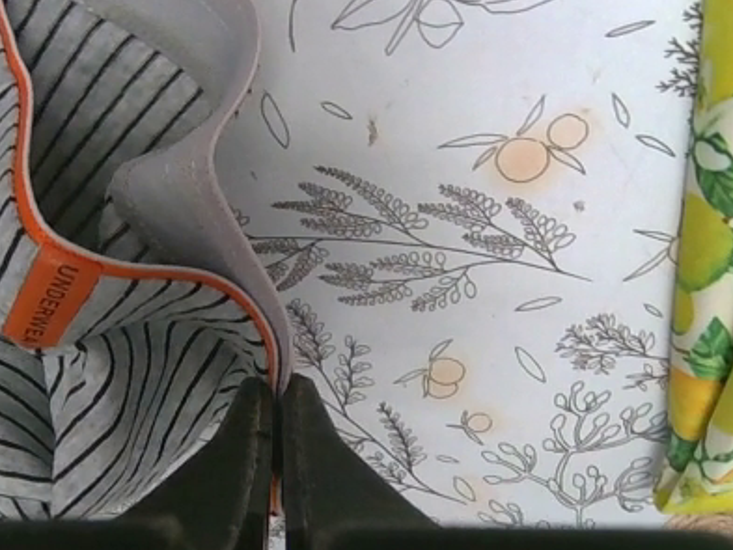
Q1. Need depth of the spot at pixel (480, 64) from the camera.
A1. About 15.7 cm.

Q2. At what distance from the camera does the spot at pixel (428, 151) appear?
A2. Its depth is about 16.6 cm.

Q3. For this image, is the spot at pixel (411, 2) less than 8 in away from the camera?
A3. yes

